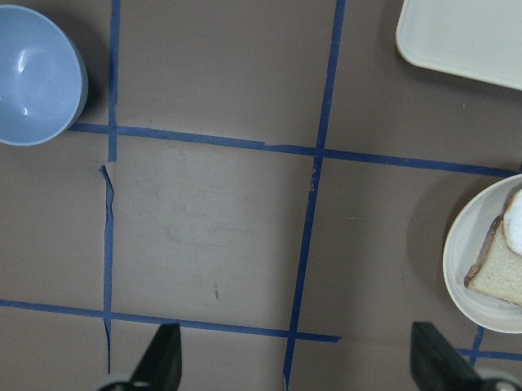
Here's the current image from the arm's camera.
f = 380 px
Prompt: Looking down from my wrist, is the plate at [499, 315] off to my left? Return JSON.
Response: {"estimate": false}

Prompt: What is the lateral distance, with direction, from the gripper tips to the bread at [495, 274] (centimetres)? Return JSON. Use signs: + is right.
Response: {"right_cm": 26.2}

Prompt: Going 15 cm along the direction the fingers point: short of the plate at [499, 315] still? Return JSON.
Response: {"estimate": true}

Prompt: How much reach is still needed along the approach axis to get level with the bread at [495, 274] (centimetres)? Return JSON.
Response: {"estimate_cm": 28.5}

